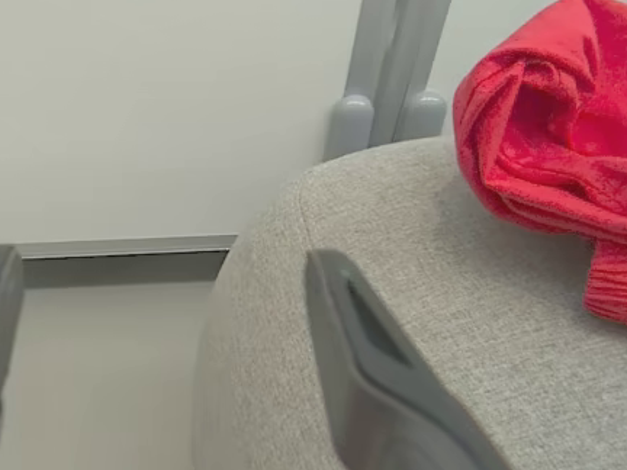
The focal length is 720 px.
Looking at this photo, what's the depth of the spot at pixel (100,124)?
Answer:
It's 624 millimeters away.
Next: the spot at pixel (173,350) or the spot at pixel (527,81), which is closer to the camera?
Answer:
The spot at pixel (527,81) is nearer the lens.
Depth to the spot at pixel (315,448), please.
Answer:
288 millimeters.
